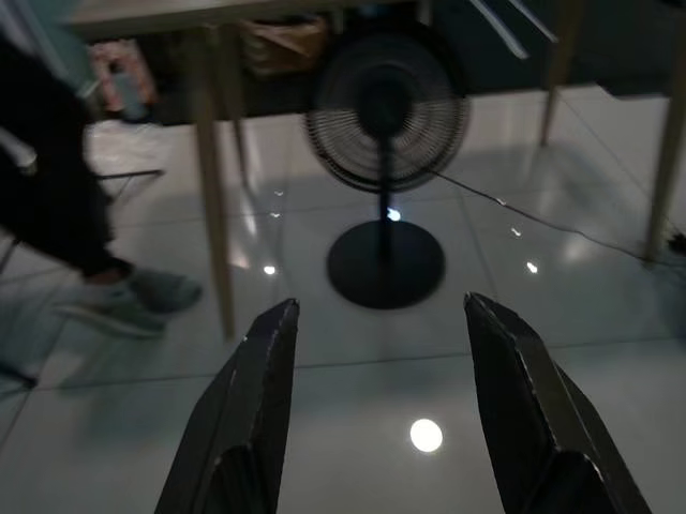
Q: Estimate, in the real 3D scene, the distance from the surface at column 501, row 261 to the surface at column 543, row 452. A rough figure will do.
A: 1.12 meters.
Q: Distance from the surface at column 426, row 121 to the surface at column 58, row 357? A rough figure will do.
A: 0.98 meters.
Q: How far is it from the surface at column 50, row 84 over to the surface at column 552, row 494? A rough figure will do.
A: 1.04 meters.
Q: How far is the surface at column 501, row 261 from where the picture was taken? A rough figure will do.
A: 1.12 meters.
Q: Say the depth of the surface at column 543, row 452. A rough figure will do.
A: 0.07 meters.
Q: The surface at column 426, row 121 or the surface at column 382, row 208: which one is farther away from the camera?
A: The surface at column 382, row 208.
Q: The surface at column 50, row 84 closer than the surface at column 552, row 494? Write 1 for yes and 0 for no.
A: 0
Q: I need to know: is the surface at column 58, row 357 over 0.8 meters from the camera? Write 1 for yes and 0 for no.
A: 1
